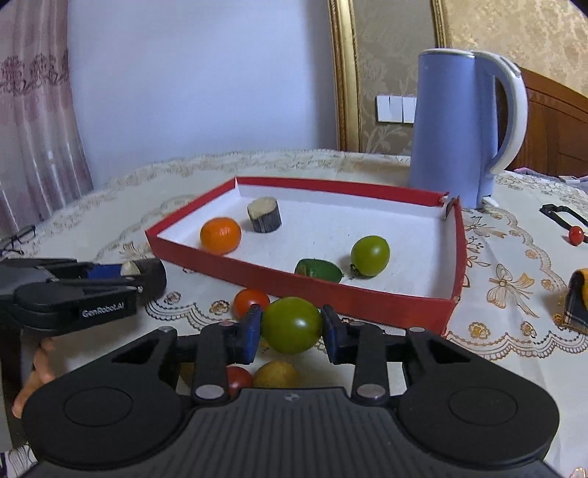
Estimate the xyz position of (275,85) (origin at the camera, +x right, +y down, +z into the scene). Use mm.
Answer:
(-55, -578, 874)

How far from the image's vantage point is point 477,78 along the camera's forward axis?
0.827ft

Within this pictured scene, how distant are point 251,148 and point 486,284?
95.7cm

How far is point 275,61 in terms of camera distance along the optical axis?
2.715ft

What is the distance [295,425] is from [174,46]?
3.961 ft

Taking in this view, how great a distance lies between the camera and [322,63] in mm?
812

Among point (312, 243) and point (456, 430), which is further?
point (312, 243)

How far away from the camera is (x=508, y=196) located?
0.37 meters

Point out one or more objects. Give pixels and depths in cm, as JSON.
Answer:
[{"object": "red tray", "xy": [367, 300], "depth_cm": 18.3}, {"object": "green tomato", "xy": [292, 325], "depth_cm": 12.3}]

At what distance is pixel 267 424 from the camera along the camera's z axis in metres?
0.05

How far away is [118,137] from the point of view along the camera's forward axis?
101.8 cm

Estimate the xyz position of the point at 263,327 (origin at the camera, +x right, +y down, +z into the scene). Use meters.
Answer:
(-0.013, 0.040, 0.130)

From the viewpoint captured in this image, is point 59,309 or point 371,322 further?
point 371,322

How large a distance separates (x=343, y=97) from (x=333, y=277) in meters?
0.76

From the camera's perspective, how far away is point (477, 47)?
63.0cm

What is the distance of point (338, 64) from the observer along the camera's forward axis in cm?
72.5

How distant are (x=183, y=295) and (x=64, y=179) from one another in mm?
1314

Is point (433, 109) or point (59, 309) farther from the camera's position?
point (433, 109)
